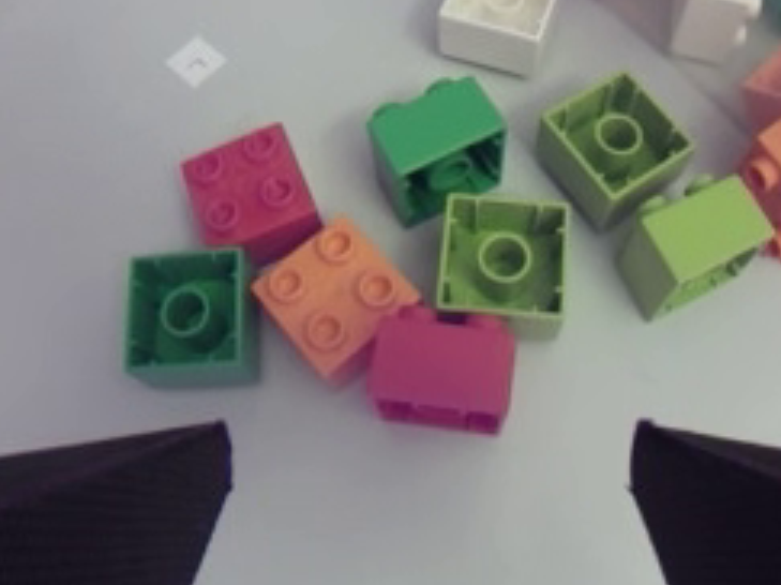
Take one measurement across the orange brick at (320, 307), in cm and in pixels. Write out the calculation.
Physical size: about 3.2 cm
Edges: (287, 339), (382, 252)
Apparent size = sqrt((382 - 287)^2 + (339 - 252)^2) = 129 px
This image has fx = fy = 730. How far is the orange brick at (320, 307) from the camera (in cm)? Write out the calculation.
Distance from the camera = focal length * physical size / apparent size = 730 * 3.2 / 129 = 18.1 cm
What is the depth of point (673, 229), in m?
0.172
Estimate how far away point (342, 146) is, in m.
0.220
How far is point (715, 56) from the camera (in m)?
0.204
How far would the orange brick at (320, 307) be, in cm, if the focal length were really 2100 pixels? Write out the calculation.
Distance from the camera = focal length * physical size / apparent size = 2100 * 3.2 / 129 = 52.1 cm
